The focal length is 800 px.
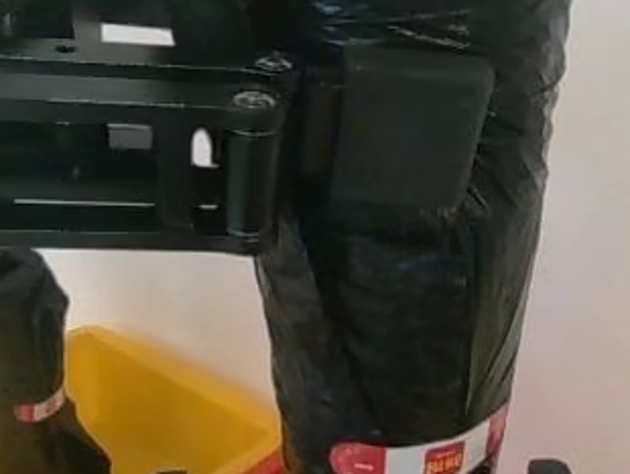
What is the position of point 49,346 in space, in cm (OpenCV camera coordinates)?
(-12.7, 5.3, 38.2)

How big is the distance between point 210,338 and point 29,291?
5.27 inches

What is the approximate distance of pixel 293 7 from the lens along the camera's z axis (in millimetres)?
112

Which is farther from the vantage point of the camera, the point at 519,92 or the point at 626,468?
the point at 626,468

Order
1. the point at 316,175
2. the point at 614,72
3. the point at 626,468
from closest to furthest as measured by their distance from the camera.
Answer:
the point at 316,175
the point at 614,72
the point at 626,468

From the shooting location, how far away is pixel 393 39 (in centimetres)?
10.8

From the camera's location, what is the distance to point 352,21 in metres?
0.107

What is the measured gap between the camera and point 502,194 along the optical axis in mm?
122

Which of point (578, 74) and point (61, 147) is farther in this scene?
point (578, 74)

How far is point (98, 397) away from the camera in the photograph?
1.657 feet

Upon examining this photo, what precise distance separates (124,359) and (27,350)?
11.4 centimetres

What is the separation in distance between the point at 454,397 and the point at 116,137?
0.236 feet

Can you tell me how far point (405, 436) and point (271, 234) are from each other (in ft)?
0.164

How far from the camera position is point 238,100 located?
99mm

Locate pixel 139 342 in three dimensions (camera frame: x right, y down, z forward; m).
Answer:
(-0.109, 0.066, 0.495)

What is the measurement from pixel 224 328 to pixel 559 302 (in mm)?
208

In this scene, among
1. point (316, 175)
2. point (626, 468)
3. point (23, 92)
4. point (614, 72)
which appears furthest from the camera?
point (626, 468)

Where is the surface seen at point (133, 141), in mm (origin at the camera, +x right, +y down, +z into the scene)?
(-23, -12, 102)

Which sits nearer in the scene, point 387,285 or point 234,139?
point 234,139

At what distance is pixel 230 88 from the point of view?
10.2cm

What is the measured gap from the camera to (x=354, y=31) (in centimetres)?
10.9

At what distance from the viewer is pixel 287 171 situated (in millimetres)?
113
